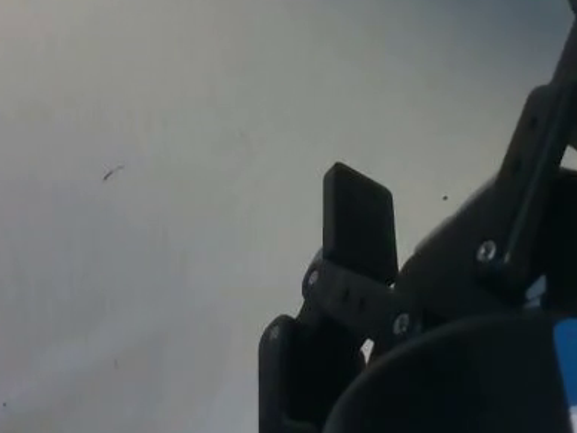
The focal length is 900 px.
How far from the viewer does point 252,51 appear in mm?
517

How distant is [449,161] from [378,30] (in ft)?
0.292

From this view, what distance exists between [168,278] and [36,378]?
109mm

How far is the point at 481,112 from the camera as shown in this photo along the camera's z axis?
0.524 m

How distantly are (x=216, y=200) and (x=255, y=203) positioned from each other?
0.023 metres

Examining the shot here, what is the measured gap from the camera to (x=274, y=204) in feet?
1.794

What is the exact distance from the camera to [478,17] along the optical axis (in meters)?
0.507

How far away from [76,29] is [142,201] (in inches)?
4.19

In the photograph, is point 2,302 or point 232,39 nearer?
point 232,39

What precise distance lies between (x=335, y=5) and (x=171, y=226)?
165 millimetres

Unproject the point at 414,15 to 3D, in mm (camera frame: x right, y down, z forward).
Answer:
(71, -114, 508)

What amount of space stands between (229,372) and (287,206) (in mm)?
118

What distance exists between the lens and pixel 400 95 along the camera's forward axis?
0.523 metres

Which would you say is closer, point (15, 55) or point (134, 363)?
point (15, 55)

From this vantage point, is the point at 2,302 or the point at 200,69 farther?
the point at 2,302

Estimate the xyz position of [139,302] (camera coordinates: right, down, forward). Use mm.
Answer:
(-92, 53, 570)

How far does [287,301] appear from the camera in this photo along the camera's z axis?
0.566 metres

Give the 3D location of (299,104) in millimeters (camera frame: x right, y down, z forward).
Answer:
(6, -65, 526)

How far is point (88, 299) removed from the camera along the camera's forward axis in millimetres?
570

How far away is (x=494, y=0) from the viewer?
50.3 cm

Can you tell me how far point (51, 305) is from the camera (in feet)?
1.877
